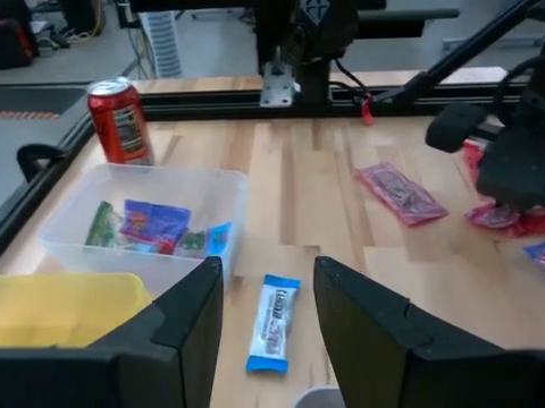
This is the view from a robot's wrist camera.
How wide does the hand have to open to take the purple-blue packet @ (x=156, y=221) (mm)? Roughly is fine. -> 44 mm
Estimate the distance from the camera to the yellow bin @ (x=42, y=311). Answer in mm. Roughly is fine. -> 331 mm
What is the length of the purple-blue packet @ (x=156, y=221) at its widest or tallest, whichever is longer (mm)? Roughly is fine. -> 67 mm
